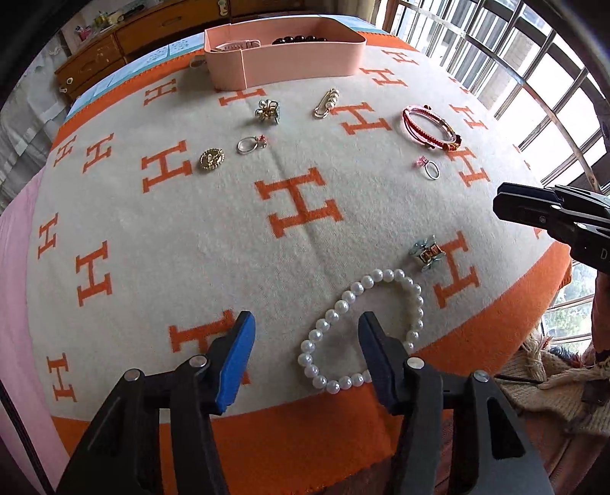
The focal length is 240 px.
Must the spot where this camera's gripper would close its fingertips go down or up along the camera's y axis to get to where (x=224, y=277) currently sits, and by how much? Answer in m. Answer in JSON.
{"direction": "up", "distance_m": 0.023}

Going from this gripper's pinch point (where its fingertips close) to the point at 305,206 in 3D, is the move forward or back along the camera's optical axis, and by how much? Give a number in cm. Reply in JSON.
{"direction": "forward", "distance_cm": 2.0}

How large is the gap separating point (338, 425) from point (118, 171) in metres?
0.27

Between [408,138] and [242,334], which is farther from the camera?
[408,138]

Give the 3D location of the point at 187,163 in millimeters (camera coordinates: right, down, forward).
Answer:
(-92, -75, 158)

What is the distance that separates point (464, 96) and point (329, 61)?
22.1 cm

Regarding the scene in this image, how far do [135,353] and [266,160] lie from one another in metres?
0.17

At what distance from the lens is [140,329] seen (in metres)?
0.12

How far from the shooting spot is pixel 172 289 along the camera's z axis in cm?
13.1

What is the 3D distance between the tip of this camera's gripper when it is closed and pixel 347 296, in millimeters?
29

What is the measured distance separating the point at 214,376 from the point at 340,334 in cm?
7.8

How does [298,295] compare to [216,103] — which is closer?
[298,295]

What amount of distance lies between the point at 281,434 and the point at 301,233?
0.410ft

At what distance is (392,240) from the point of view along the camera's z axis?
0.482ft

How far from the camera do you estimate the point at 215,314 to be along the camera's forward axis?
0.13m

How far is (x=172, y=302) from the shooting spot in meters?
0.13

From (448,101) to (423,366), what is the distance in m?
0.32

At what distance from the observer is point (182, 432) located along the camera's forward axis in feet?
0.15

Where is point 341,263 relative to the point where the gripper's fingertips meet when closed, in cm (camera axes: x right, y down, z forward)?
(2.3, -3.1, 1.0)

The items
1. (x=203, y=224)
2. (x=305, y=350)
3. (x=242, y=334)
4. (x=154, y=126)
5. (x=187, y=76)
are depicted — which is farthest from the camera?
(x=187, y=76)

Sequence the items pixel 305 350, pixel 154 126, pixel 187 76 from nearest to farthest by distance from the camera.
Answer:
pixel 305 350
pixel 154 126
pixel 187 76

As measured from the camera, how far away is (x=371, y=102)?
19.0 centimetres

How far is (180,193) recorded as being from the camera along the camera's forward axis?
15.0 centimetres

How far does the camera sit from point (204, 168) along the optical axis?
15.7cm

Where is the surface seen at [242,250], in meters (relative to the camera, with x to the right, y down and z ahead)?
(-0.037, -0.005, 0.141)

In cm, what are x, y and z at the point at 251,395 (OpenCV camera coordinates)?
(-3.0, 7.9, 11.6)
